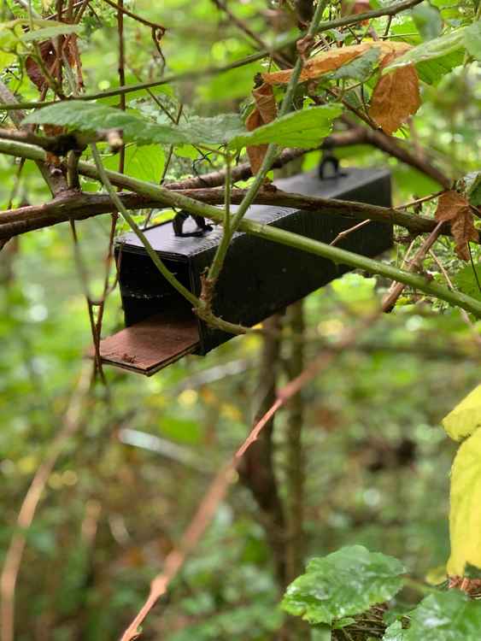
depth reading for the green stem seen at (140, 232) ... 0.64 m
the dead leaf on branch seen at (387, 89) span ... 0.09 m
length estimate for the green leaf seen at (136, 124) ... 0.11 m
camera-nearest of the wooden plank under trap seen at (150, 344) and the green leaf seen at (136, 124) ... the green leaf
